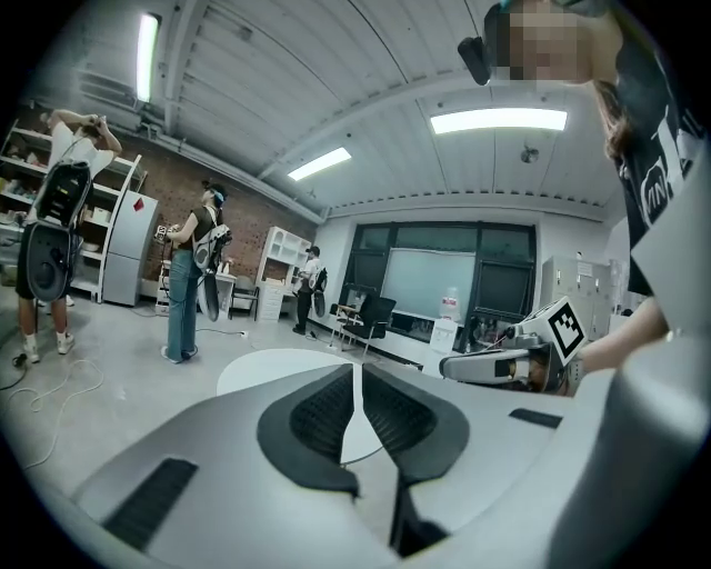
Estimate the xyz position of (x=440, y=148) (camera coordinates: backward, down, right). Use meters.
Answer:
(-1.612, -1.665, 1.039)

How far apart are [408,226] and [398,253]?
0.628m

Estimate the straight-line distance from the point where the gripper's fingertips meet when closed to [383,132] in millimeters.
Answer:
2423

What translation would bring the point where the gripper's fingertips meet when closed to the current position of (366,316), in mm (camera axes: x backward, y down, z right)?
(-2580, 491, 150)

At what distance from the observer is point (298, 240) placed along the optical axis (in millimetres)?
3692

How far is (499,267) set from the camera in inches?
85.12

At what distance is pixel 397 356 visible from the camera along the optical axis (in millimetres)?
2643

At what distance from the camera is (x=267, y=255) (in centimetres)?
316.7

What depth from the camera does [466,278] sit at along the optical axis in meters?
2.469

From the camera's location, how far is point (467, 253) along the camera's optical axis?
8.213ft

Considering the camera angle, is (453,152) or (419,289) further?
(419,289)

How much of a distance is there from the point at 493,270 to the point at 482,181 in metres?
1.365

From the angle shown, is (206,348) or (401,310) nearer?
(206,348)

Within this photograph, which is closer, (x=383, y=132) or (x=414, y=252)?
(x=383, y=132)

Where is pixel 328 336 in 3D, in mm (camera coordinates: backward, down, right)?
(-3117, 1029, -540)

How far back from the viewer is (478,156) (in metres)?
1.499

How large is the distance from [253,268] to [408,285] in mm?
3127

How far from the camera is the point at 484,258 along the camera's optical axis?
231.3cm

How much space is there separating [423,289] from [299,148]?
2.976m

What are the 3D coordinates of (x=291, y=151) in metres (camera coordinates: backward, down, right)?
(-1.966, -1.895, -0.932)

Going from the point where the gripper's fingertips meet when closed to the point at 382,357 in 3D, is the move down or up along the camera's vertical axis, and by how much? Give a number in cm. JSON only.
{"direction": "down", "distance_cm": 119.6}

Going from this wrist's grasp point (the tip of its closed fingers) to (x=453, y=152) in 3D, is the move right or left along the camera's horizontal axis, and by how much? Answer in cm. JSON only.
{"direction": "right", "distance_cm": 120.5}

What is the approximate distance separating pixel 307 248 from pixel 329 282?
104.2cm

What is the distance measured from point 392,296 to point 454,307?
1.323 m

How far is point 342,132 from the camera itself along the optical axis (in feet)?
5.622
